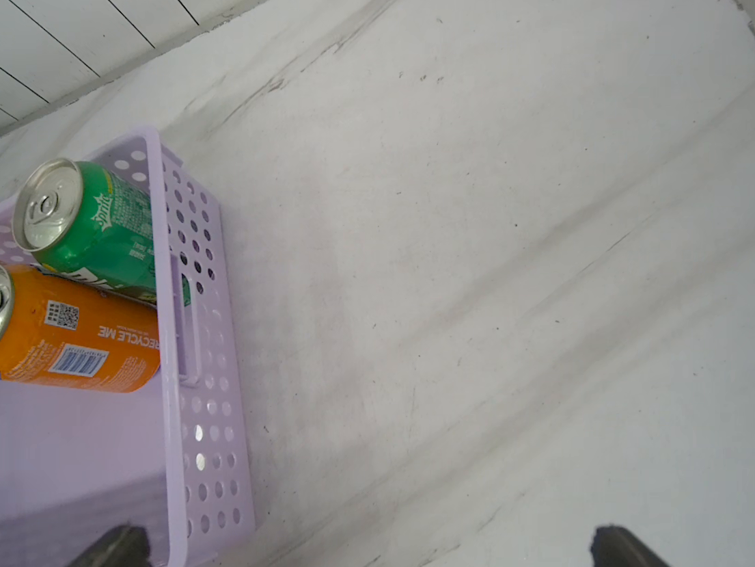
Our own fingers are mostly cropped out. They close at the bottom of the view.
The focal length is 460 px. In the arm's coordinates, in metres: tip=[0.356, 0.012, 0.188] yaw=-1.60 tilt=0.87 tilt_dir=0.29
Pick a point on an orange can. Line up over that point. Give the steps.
Orange can: pixel (33, 327)
Where the gripper would land: (480, 500)
Error right in the image ≈ -0.227 m
Error up in the image ≈ 0.080 m
Image right, in the arm's axes = (cos(yaw), sin(yaw)) = (cos(-1.60), sin(-1.60)) = (-0.029, -1.000)
Image up, in the arm's axes = (-sin(yaw), cos(yaw)) = (1.000, -0.029)
Move = error right * image right + error up * image up = -0.227 * (-0.029, -1.000) + 0.080 * (1.000, -0.029) = (0.087, 0.225) m
New position = tip + move = (0.356, 0.012) + (0.087, 0.225) = (0.443, 0.237) m
Length of the move = sqrt(0.087^2 + 0.225^2) = 0.241 m
Lined up already (within 0.02 m)? 0.241 >= 0.02, so no
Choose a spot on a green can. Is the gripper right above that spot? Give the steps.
Green can: pixel (83, 225)
Where the gripper would land: (480, 500)
Error right in the image ≈ -0.195 m
Error up in the image ≈ 0.131 m
Image right, in the arm's axes = (cos(yaw), sin(yaw)) = (cos(-1.60), sin(-1.60)) = (-0.029, -1.000)
Image up, in the arm's axes = (-sin(yaw), cos(yaw)) = (1.000, -0.029)
Move = error right * image right + error up * image up = -0.195 * (-0.029, -1.000) + 0.131 * (1.000, -0.029) = (0.137, 0.191) m
New position = tip + move = (0.356, 0.012) + (0.137, 0.191) = (0.493, 0.203) m
Length of the move = sqrt(0.137^2 + 0.191^2) = 0.235 m
Lined up (within 0.02 m)? 0.235 >= 0.02, so no
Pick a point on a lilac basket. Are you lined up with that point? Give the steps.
Lilac basket: pixel (11, 470)
Where the gripper would land: (480, 500)
Error right in the image ≈ -0.374 m
Error up in the image ≈ 0.008 m
Image right, in the arm's axes = (cos(yaw), sin(yaw)) = (cos(-1.60), sin(-1.60)) = (-0.029, -1.000)
Image up, in the arm's axes = (-sin(yaw), cos(yaw)) = (1.000, -0.029)
Move = error right * image right + error up * image up = -0.374 * (-0.029, -1.000) + 0.008 * (1.000, -0.029) = (0.019, 0.374) m
New position = tip + move = (0.356, 0.012) + (0.019, 0.374) = (0.375, 0.386) m
Length of the move = sqrt(0.019^2 + 0.374^2) = 0.374 m
Lined up (within 0.02 m)? 0.374 >= 0.02, so no
